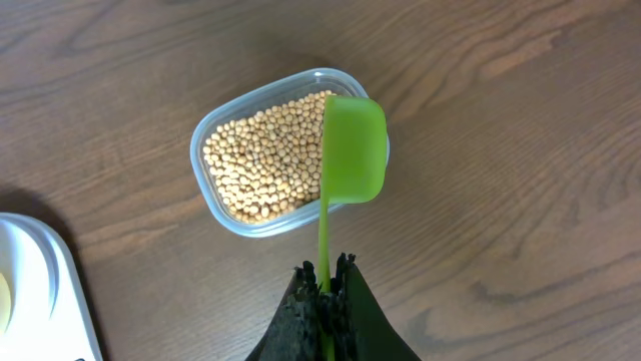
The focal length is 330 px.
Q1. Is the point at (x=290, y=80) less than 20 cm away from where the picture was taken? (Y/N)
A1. N

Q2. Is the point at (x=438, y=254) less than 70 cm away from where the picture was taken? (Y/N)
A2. Y

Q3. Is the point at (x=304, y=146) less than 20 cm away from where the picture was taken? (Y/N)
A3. N

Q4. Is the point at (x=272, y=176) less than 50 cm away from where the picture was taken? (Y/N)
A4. Y

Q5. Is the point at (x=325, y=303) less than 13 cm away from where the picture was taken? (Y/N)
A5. Y

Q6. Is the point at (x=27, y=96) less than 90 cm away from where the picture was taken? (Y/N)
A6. Y

